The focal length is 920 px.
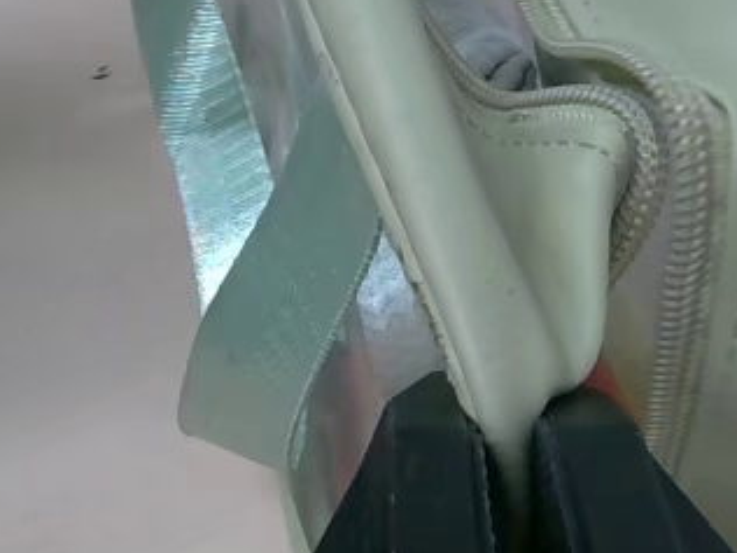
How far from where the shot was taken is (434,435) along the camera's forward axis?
0.255 feet

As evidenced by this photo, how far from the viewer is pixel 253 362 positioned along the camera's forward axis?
135mm

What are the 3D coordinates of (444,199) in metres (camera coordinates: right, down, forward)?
(0.007, -0.007, 0.085)

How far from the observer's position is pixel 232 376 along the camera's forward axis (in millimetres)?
141

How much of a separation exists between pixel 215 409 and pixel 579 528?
0.09 meters

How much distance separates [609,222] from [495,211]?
0.038 feet

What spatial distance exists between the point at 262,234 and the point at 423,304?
41mm

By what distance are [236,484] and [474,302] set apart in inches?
6.32

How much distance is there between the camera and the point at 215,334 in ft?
0.46

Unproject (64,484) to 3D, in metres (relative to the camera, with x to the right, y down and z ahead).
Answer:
(-0.075, 0.051, 0.227)

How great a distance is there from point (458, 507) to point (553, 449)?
0.01m

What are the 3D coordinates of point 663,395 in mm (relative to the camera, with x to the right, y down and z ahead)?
(31, 12, 95)

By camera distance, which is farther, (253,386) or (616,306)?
(253,386)

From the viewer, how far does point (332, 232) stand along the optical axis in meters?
0.10

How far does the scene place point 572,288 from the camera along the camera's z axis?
86 mm

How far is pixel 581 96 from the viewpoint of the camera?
94 mm

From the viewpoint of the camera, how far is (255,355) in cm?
13.3

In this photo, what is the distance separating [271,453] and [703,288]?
0.266 feet

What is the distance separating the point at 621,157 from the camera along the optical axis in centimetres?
9.0
